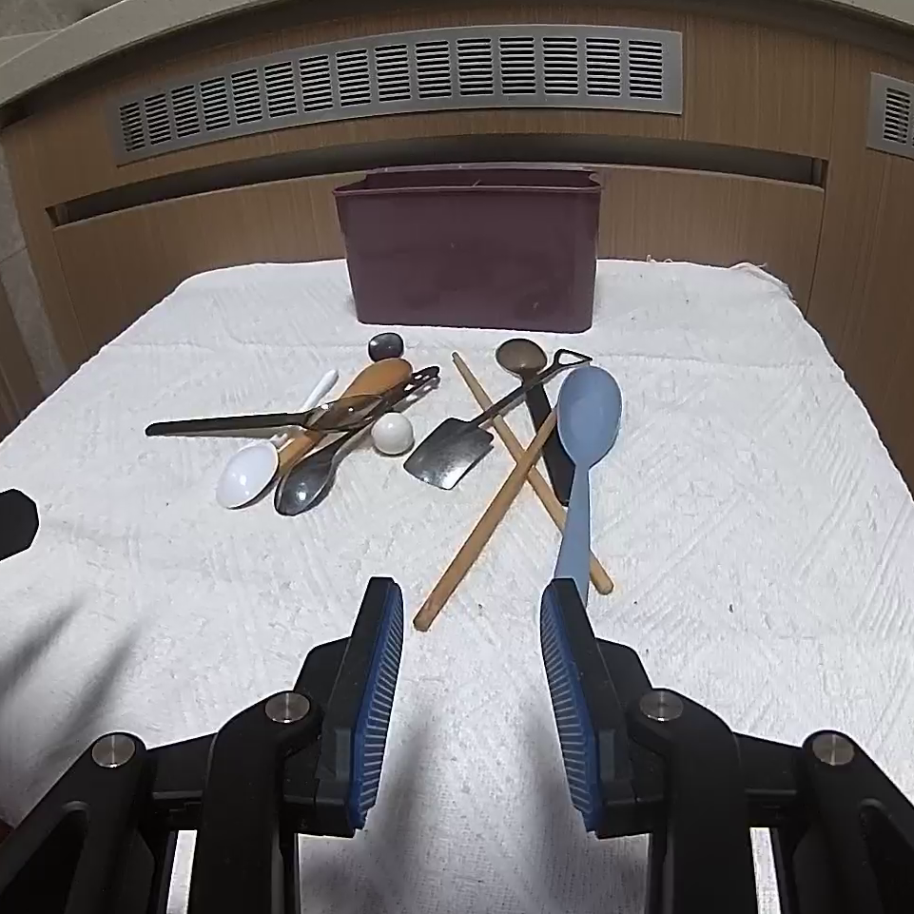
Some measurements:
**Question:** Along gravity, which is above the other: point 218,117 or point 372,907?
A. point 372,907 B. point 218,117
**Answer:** B

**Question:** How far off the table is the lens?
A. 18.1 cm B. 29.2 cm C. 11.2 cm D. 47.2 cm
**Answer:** A

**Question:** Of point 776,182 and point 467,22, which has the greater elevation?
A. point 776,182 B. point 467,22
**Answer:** B

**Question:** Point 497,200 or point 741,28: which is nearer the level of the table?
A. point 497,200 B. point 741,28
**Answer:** A

